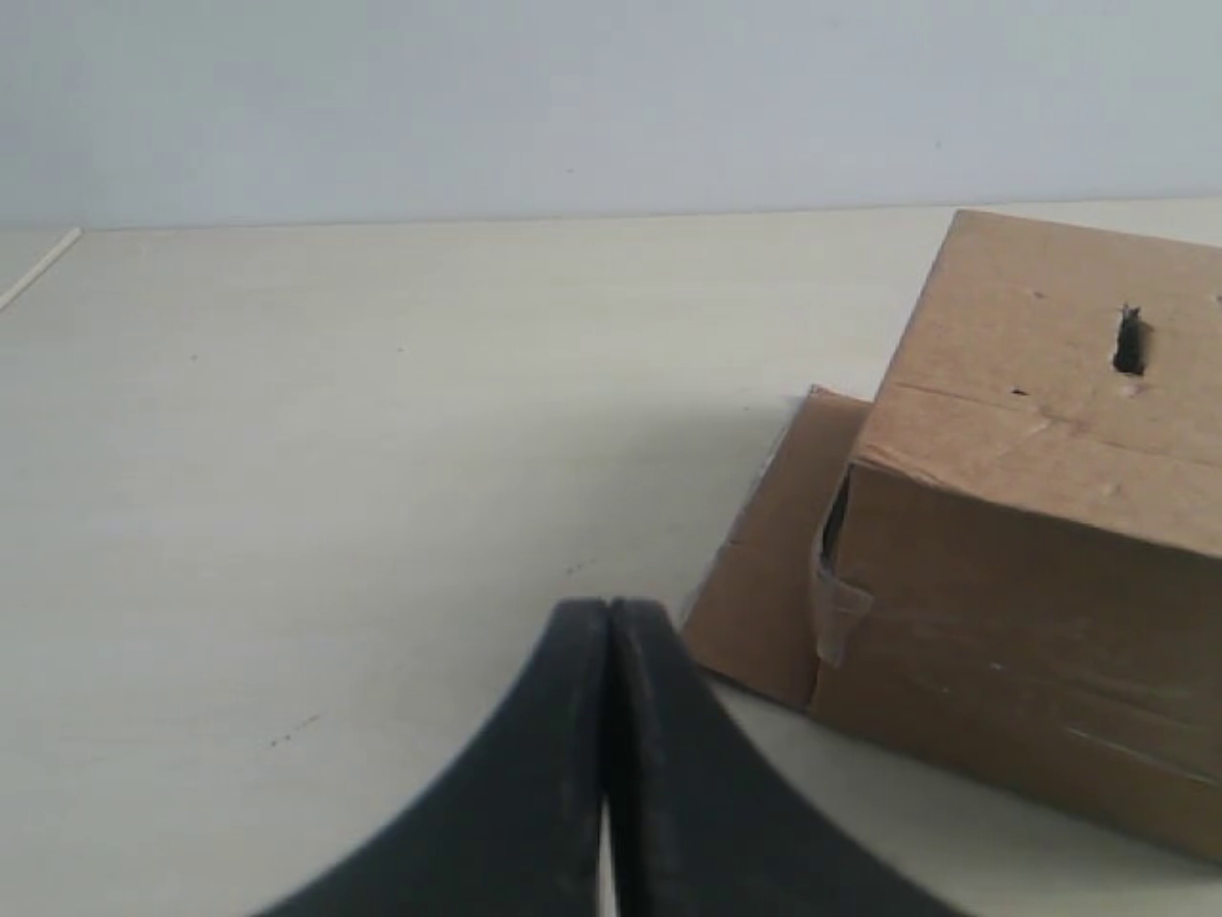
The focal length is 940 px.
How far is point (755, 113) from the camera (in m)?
0.624
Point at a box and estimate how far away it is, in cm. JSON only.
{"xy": [1032, 575], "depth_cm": 25.9}
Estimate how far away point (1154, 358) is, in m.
0.304
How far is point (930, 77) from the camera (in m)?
0.610
